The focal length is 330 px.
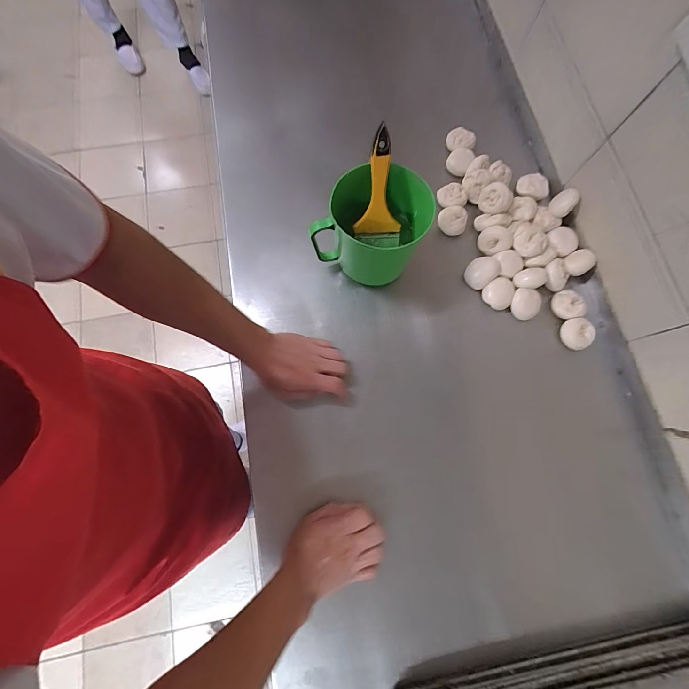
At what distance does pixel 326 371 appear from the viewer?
0.490m

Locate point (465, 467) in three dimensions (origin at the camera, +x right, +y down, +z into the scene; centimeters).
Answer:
(18.2, 18.5, 49.8)

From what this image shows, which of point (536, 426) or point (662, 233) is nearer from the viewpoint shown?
point (662, 233)

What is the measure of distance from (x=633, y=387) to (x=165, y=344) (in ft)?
4.932

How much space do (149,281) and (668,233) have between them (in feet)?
2.233

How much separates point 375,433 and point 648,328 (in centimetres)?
44.3

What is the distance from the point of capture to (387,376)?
545 mm

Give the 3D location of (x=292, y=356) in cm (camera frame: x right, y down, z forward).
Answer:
(-7.8, 1.7, 49.8)

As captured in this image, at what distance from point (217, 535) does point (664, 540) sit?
0.701 m

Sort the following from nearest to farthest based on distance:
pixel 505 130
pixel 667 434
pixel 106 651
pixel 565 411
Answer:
pixel 667 434 < pixel 565 411 < pixel 505 130 < pixel 106 651

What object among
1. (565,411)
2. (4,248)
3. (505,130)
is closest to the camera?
(4,248)

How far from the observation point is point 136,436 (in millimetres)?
361

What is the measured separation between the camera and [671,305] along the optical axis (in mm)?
463

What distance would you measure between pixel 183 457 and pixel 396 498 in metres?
0.313

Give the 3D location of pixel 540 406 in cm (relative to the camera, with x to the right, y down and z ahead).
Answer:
(35.5, 11.3, 60.2)

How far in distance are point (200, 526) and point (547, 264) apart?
2.283ft

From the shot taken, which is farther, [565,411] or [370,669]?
[565,411]

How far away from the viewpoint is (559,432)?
600mm

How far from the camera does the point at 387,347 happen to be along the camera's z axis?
21.99 inches

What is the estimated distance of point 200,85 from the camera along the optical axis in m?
1.793

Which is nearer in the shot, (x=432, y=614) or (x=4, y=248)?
(x=4, y=248)

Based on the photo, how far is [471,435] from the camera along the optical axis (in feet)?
1.732

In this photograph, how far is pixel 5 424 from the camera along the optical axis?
19.6 centimetres
